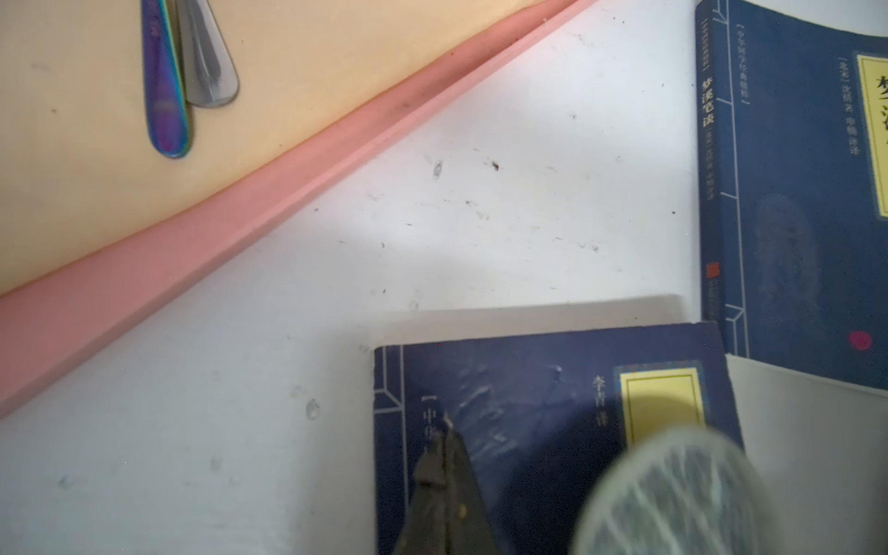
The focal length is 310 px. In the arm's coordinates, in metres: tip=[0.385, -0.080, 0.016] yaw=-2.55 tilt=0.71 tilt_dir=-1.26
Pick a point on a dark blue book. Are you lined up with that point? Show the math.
Dark blue book: pixel (528, 398)
Where the gripper would land, going straight down: (438, 439)
Error right in the image ~ 0.023 m
Error up in the image ~ 0.014 m
Image right, in the arm's axes = (cos(yaw), sin(yaw)) = (cos(-2.55), sin(-2.55)) = (-0.830, -0.558)
Image up, in the arm's axes = (-sin(yaw), cos(yaw)) = (0.558, -0.830)
Move = error right * image right + error up * image up = 0.023 * (-0.830, -0.558) + 0.014 * (0.558, -0.830) = (-0.011, -0.024) m
New position = tip + move = (0.385, -0.080) + (-0.011, -0.024) = (0.374, -0.104) m
Length of the move = sqrt((-0.011)**2 + (-0.024)**2) = 0.026 m
Lined up (within 0.02 m)? 0.026 >= 0.02, so no
